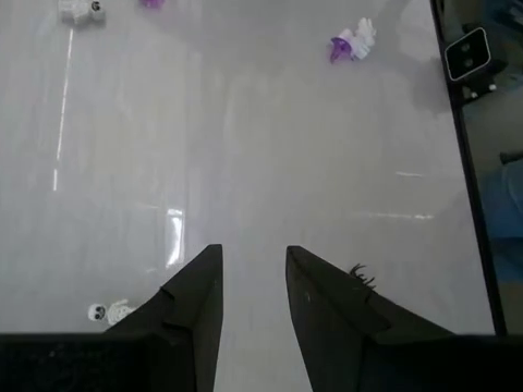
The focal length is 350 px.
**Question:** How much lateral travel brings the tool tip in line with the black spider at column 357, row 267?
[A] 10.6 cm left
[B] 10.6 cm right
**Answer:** B

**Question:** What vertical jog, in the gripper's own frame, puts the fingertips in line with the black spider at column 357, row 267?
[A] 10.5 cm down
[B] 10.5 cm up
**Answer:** A

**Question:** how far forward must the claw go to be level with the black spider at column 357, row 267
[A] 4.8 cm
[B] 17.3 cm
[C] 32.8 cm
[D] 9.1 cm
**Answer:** B

